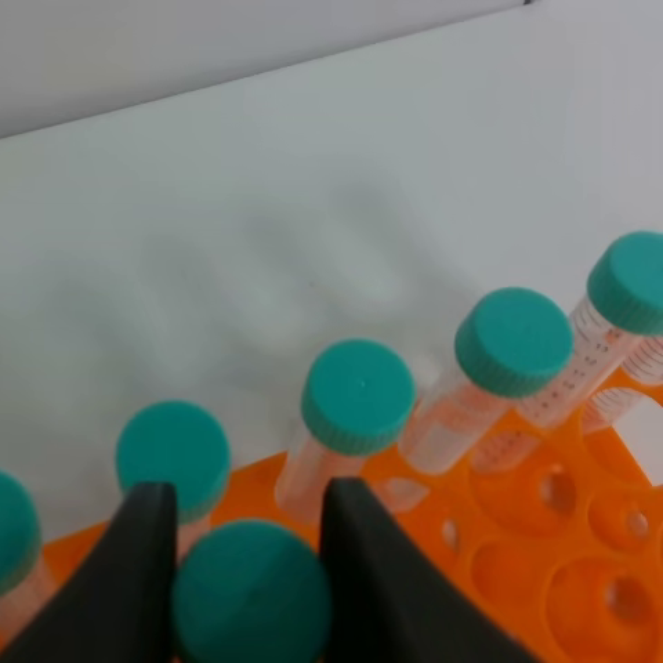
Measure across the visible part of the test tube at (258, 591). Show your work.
Physical size: about 1.9 cm
Edge pixels: (171, 591), (328, 591)
Size in pixels = 328 - 171 = 157 px
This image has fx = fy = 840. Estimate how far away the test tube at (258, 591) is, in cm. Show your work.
Distance from the camera = focal length * physical size / size in pixels = 840 * 1.9 / 157 = 10.2 cm
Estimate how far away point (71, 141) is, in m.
0.37
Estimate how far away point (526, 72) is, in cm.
40.8
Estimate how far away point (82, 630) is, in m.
0.08
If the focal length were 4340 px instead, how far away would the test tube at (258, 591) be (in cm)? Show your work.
Distance from the camera = focal length * physical size / size in pixels = 4340 * 1.9 / 157 = 52.5 cm
